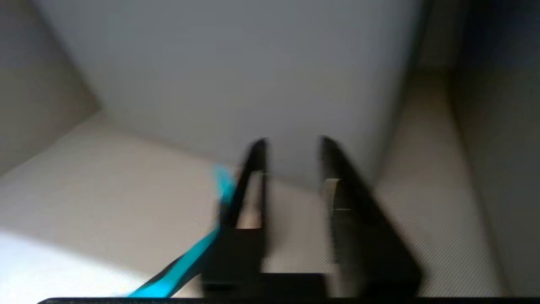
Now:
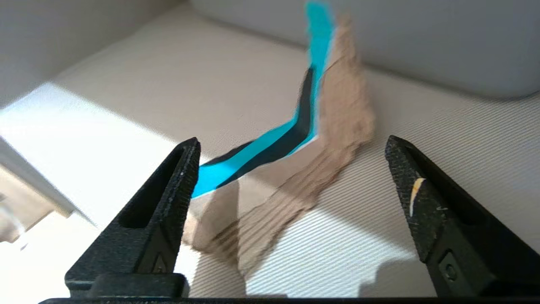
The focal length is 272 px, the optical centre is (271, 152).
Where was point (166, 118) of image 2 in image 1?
[89, 250]
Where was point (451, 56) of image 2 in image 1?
[305, 178]
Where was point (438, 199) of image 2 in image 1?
on the gripper
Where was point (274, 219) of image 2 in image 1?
out of view
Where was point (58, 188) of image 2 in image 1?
out of view
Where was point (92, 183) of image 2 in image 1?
out of view
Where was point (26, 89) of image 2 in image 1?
out of view
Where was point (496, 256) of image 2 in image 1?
on the gripper
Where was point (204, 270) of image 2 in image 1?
out of view
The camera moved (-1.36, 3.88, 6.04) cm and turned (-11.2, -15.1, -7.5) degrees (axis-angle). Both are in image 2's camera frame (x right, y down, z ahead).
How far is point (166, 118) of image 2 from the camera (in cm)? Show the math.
Same point in image 1: (89, 250)
Lens distortion: small
With the camera's turn undone = (89, 250) rotated by (11.2, 15.1, 7.5) degrees = (178, 169)
Parallax in y = 169 − 118 = 51 px
Pixels from centre = 169 − 152 = 17 px
Depth = (focal length × move down − pixels from centre × move ahead) ÷ parallax = (272 × 3.88 − 17 × 6.04) ÷ 51 = (1055.36 − 102.68) ÷ 51 = 952.68 ÷ 51 = 18.7 cm
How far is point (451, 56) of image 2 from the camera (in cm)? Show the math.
Same point in image 1: (305, 178)
Lens distortion: small
With the camera's turn undone = (305, 178) rotated by (11.2, 15.1, 7.5) degrees = (382, 134)
Parallax in y = 134 − 56 = 78 px
Pixels from centre = 134 − 152 = -18 px
Depth = (focal length × move down − pixels from centre × move ahead) ÷ parallax = (272 × 3.88 − (-18) × 6.04) ÷ 78 = (1055.36 − (-108.72)) ÷ 78 = 1164.08 ÷ 78 = 14.9 cm
